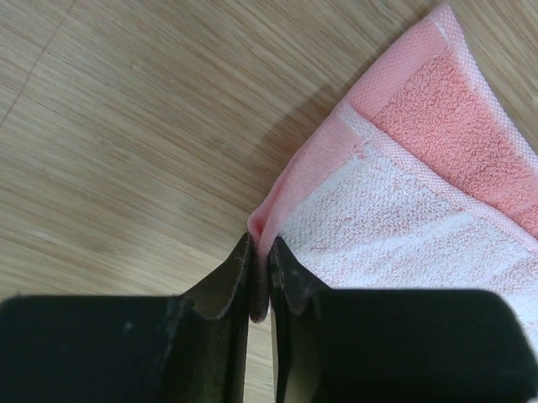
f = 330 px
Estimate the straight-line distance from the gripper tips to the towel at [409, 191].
6.8 centimetres.
